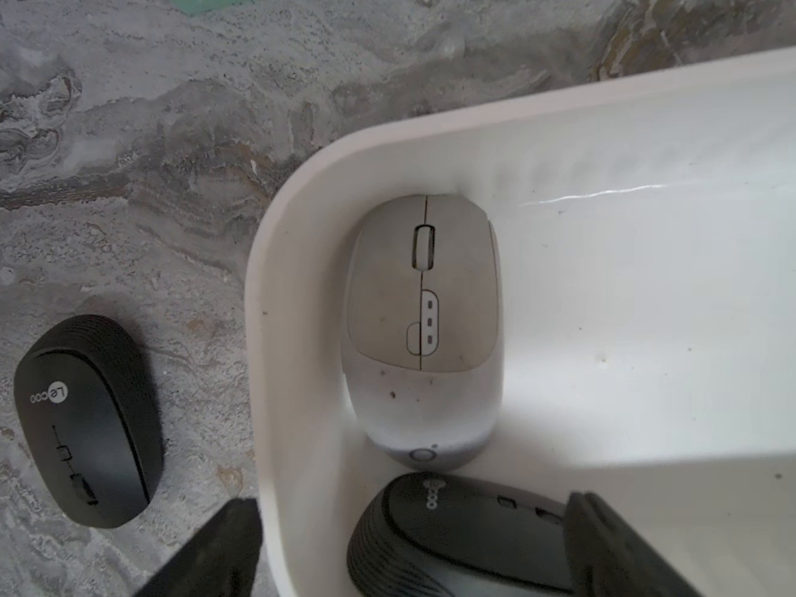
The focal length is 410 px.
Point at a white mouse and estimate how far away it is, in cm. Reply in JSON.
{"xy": [424, 288], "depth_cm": 14.8}
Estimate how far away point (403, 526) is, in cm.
13.8
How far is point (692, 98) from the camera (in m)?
0.11
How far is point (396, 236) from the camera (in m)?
0.16
